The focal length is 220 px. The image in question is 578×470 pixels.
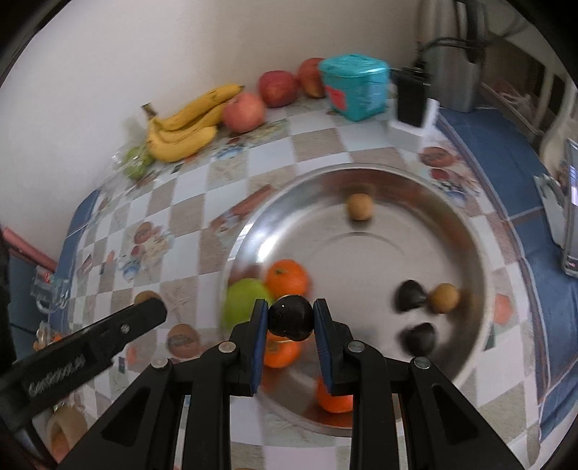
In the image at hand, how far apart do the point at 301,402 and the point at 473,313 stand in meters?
0.153

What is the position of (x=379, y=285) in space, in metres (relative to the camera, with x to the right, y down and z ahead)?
(0.079, 0.032, 0.180)

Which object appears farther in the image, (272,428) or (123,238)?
(123,238)

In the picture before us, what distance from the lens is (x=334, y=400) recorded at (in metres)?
0.123

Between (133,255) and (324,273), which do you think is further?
(133,255)

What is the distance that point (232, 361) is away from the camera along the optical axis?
2.80 inches

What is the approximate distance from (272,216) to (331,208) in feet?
0.196

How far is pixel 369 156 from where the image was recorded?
0.785 feet

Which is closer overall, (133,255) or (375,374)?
(375,374)

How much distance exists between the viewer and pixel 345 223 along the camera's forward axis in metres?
0.212

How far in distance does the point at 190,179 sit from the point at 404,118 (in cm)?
31.7

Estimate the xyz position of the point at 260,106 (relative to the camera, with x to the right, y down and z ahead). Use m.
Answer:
(-0.043, -0.224, 0.296)

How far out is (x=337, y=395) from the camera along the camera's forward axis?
6.6 centimetres

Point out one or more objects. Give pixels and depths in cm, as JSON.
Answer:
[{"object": "green fruit", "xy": [244, 298], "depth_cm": 16.2}, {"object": "dark round fruit", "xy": [290, 316], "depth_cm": 11.2}, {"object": "bowl", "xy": [445, 241], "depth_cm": 16.4}]

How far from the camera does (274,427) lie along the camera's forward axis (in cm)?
15.0

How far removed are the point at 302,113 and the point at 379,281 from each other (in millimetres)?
287

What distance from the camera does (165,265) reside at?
0.861 feet

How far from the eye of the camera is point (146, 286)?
259mm
